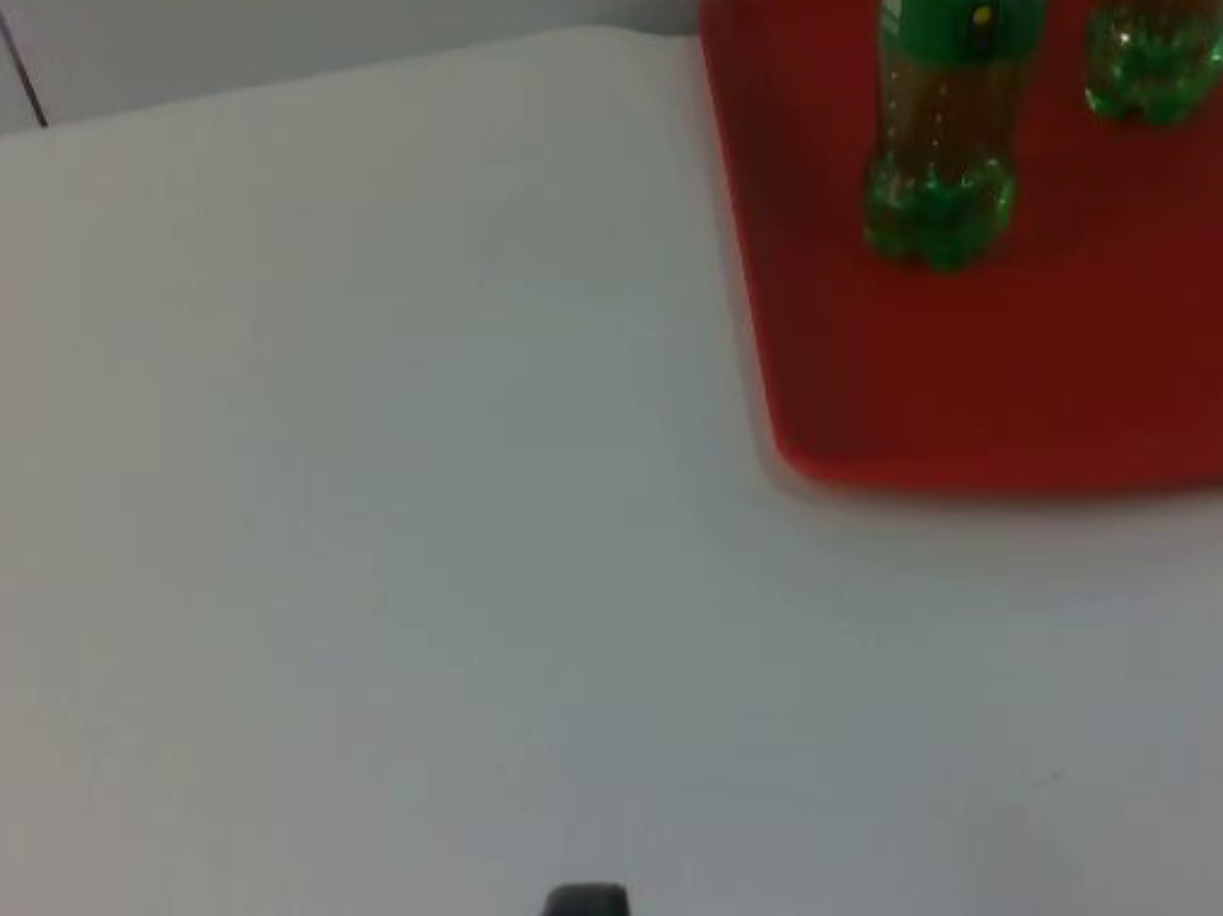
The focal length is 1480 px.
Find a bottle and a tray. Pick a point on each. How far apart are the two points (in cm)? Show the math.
Bottle: pixel (958, 30), depth ≈ 52.3 cm
Tray: pixel (1195, 310), depth ≈ 59.0 cm
Gap across the image ≈ 13.7 cm
Depth gap = 59.0 − 52.3 = 6.7 cm
Total distance = √(gap across the image² + depth gap²) = √(13.7² + 6.7²) = 15.3 cm
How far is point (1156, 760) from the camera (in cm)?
46.1
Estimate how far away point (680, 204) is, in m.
0.652
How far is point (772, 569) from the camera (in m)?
0.516
